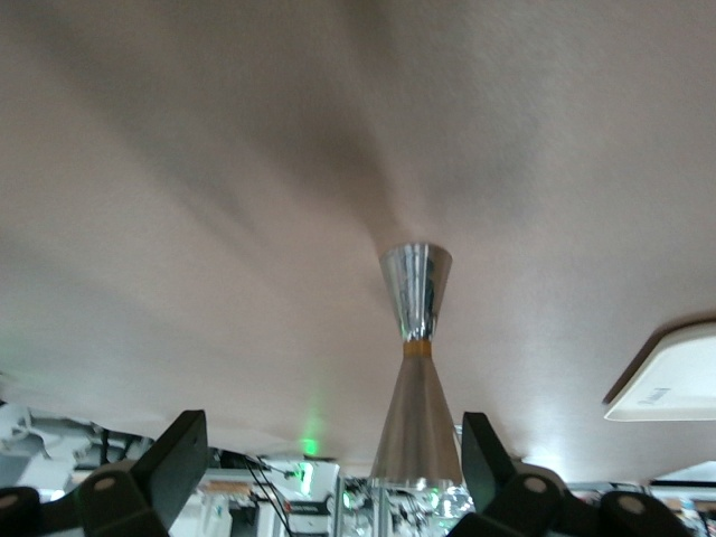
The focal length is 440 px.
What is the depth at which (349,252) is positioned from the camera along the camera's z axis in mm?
236

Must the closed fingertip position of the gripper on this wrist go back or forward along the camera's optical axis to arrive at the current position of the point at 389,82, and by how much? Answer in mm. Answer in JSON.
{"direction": "back", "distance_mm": 23}

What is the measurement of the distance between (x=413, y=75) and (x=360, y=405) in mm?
503

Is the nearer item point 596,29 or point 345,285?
point 596,29

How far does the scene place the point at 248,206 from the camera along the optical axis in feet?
0.667

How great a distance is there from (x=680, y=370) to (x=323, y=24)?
429 millimetres

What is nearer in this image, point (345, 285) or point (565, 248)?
point (565, 248)

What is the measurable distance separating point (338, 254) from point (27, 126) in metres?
0.144

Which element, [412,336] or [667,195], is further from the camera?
[412,336]

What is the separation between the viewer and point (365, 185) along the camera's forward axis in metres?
0.187

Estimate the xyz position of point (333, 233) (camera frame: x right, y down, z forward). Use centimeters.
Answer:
(-1.4, -2.0, 22.1)

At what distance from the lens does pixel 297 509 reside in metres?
1.216

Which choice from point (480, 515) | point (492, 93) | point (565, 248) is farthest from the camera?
point (565, 248)

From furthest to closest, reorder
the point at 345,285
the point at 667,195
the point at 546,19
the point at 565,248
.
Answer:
the point at 345,285, the point at 565,248, the point at 667,195, the point at 546,19

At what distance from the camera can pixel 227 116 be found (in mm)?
156

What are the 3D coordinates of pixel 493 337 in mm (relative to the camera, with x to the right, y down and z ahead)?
(104, 50, 341)

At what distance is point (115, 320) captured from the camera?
0.342 m

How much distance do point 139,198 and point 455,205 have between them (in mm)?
147

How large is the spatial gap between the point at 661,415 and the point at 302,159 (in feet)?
1.884

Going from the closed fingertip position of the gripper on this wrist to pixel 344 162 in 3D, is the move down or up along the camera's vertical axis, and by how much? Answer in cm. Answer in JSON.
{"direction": "up", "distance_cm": 10.7}

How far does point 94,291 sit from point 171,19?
0.755 ft

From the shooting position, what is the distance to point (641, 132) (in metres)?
0.155

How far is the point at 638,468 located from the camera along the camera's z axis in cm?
115.4

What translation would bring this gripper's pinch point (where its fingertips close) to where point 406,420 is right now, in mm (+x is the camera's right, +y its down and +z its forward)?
(31, 4, 30)

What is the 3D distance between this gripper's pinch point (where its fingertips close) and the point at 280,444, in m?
0.911

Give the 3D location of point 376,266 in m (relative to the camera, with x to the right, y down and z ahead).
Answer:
(0.009, -0.004, 0.251)

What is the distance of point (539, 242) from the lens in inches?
8.71
